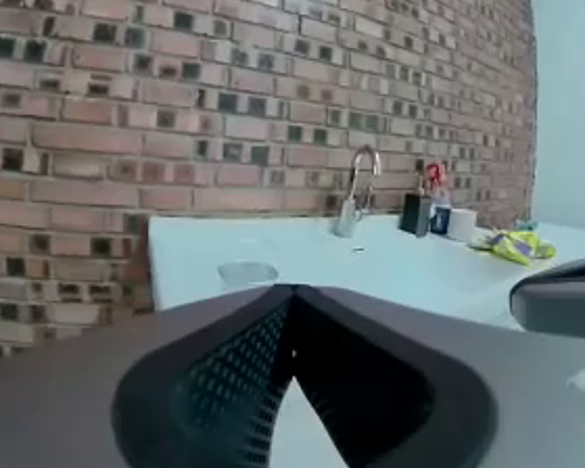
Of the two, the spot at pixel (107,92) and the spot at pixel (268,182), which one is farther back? the spot at pixel (268,182)
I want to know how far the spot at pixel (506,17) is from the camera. ~113.9 cm
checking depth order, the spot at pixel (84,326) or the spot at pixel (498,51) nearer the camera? the spot at pixel (84,326)
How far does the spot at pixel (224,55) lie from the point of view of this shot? ~65.8 cm
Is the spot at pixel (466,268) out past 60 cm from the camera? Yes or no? yes
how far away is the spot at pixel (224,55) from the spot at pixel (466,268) ~78.1 cm
